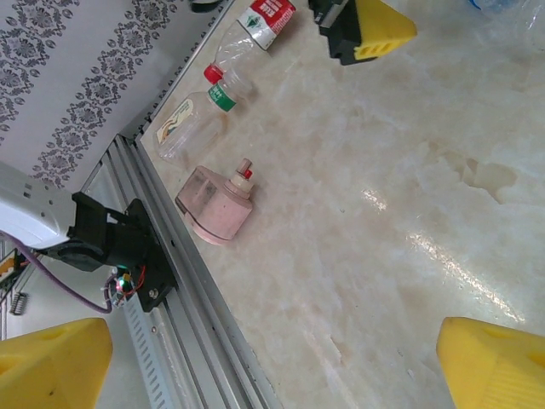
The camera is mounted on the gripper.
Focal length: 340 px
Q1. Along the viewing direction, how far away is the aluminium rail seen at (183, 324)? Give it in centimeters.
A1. 43.6 cm

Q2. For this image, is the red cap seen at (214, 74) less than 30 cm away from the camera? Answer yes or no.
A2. no

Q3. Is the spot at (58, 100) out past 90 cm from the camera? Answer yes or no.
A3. no

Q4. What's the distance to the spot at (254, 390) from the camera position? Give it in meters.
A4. 0.345 m

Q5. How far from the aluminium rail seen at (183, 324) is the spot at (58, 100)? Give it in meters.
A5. 0.493 m

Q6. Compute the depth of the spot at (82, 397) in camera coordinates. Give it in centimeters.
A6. 8.1 cm

